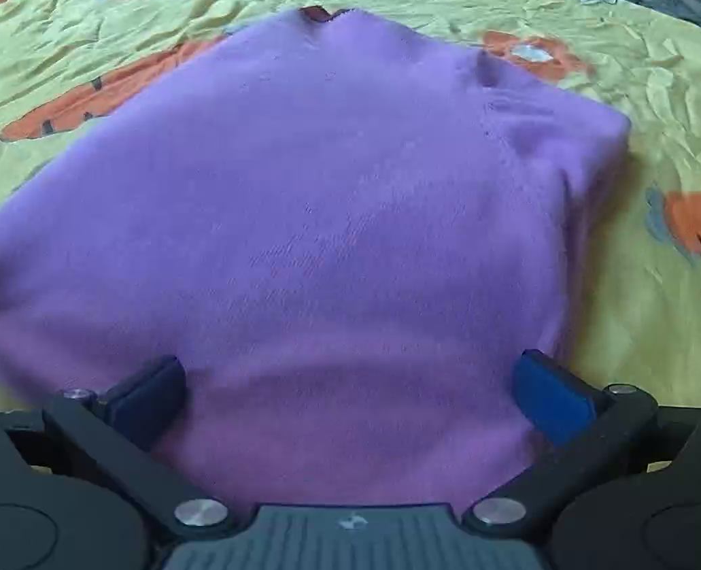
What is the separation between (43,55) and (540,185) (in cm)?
41.6

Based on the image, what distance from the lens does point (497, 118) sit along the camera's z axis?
9.29 inches

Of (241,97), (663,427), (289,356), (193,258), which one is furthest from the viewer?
(241,97)

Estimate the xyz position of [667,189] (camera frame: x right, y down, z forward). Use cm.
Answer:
(16.9, -4.8, 23.0)

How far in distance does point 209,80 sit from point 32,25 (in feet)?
1.186

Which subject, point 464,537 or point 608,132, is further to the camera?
point 608,132

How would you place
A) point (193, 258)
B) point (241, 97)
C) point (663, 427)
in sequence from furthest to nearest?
point (241, 97) → point (193, 258) → point (663, 427)

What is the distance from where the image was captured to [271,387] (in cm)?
14.6

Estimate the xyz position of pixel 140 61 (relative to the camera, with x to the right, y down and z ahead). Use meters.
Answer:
(-0.158, -0.164, 0.330)

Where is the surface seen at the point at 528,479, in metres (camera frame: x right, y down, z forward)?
(0.025, 0.028, 0.064)

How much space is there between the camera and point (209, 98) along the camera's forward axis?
0.227m

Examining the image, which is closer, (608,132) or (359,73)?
(608,132)

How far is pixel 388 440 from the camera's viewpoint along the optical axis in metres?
0.137

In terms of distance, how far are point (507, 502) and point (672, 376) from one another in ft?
0.431

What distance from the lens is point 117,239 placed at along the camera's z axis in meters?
0.177

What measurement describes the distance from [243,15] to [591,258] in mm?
357

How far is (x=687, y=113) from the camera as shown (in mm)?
296

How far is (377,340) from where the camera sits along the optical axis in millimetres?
155

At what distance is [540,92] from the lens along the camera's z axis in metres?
0.278

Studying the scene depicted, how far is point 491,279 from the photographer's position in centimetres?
16.9

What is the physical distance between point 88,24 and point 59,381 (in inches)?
16.12

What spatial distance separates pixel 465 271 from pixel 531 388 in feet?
0.186
